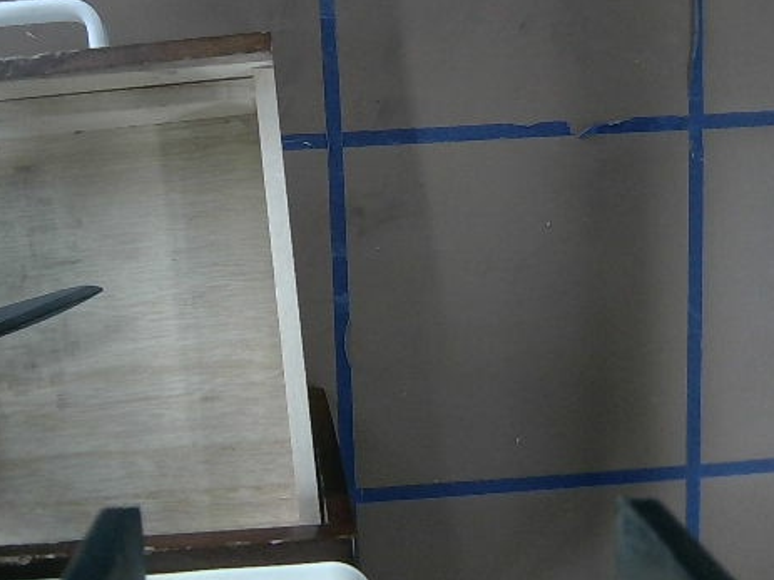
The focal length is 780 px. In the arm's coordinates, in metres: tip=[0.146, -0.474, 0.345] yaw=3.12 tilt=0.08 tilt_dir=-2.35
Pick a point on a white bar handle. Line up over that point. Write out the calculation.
White bar handle: pixel (42, 9)
Where the gripper would land: (310, 304)
Gap right in the picture ~ -0.122 m
Gap up in the picture ~ 0.155 m
Picture right, in the arm's axes = (cos(yaw), sin(yaw)) = (cos(3.12), sin(3.12)) = (-1.000, 0.022)
Picture up, in the arm's axes = (-sin(yaw), cos(yaw)) = (-0.022, -1.000)
Move = gap right * picture right + gap up * picture up = -0.122 * (-1.000, 0.022) + 0.155 * (-0.022, -1.000) = (0.119, -0.158) m
Target = tip + move = (0.146, -0.474) + (0.119, -0.158) = (0.265, -0.632) m
Length of the move = sqrt(0.119**2 + (-0.158)**2) = 0.198 m
Lined up before the move (within 0.02 m)? 0.198 >= 0.02, so no
